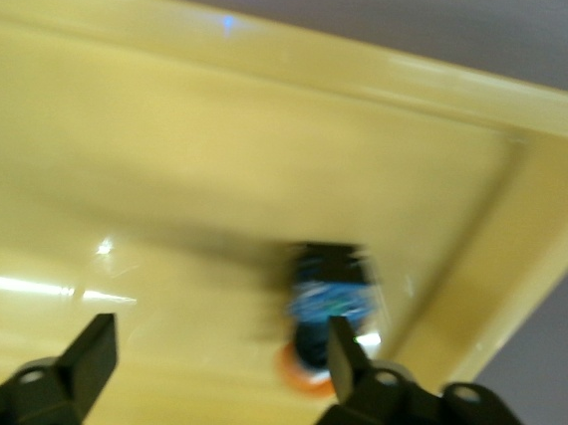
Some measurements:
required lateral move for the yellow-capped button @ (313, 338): right
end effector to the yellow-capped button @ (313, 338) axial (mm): 21
